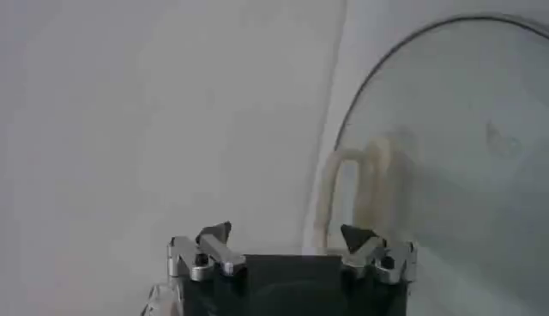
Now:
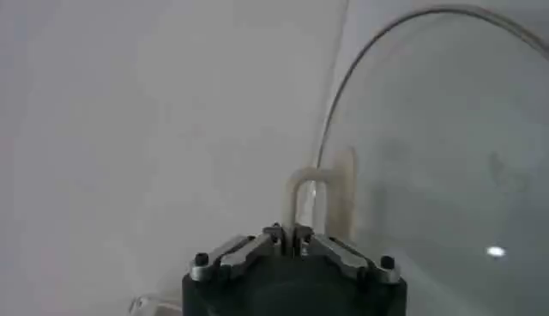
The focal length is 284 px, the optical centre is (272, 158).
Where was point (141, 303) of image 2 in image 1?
[160, 289]
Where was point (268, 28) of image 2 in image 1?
[271, 23]
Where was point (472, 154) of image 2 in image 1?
[471, 126]
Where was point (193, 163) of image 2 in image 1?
[203, 156]
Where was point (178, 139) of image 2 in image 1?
[188, 133]
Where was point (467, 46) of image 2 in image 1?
[463, 29]
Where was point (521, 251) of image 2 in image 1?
[518, 205]
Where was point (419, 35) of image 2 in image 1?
[418, 21]
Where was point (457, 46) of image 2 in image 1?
[454, 29]
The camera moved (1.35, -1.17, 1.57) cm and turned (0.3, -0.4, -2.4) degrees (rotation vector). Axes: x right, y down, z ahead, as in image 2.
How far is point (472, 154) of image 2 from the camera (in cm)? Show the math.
In image 1: (471, 126)
Lens distortion: small
Corrected for the turn = (471, 126) rotated by (-0.3, 0.4, 2.4) degrees = (475, 136)
Shift in y = 136 - 154 = -18 px
Pixels from centre = 136 - 158 = -22 px
Depth = (focal length * move down - pixels from centre * move ahead) / shift = (284 * (-1.17) - (-22) * 1.57) / (-18) = (-332.28 - (-34.54)) / (-18) = -297.74 / (-18) = 16.5 cm
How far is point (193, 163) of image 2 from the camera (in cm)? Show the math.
In image 1: (203, 156)
Lens distortion: small
Corrected for the turn = (203, 156) rotated by (-0.3, 0.4, 2.4) degrees = (205, 155)
Shift in x = 205 - 193 = 12 px
Pixels from centre = 205 - 272 = -67 px
Depth = (focal length * move right - pixels from centre * move ahead) / shift = (284 * 1.35 - (-67) * 1.57) / 12 = (383.4 - (-105.19)) / 12 = 488.59 / 12 = 40.7 cm
